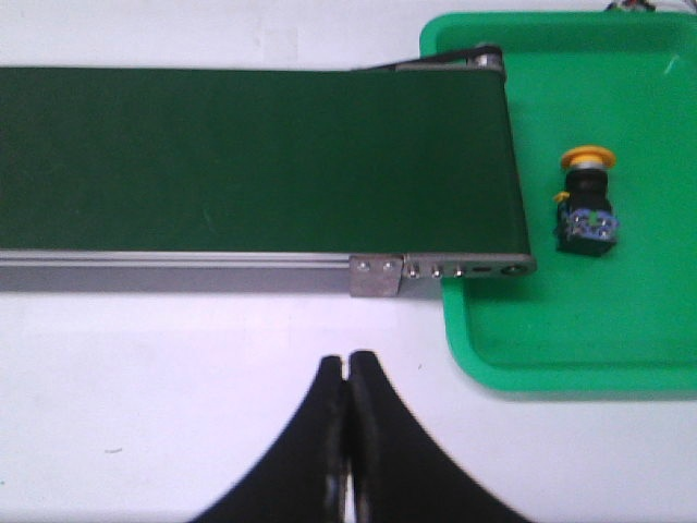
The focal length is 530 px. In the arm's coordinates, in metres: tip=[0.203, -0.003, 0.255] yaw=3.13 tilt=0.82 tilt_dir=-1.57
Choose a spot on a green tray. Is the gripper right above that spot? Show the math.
Green tray: at (566, 349)
Where the gripper would land: (365, 476)
Error right in the picture: about 0.136 m
Error up in the picture: about 0.077 m
Picture right, in the arm's axes = (cos(yaw), sin(yaw)) = (cos(3.13), sin(3.13)) = (-1.000, 0.012)
Picture up, in the arm's axes = (-sin(yaw), cos(yaw)) = (-0.012, -1.000)
Move = error right * picture right + error up * picture up = 0.136 * (-1.000, 0.012) + 0.077 * (-0.012, -1.000) = (-0.137, -0.075) m
New position = tip + move = (0.203, -0.003) + (-0.137, -0.075) = (0.066, -0.078) m
Length of the move = sqrt((-0.137)^2 + (-0.075)^2) = 0.156 m
Lined up (within 0.02 m)? 0.156 >= 0.02, so no
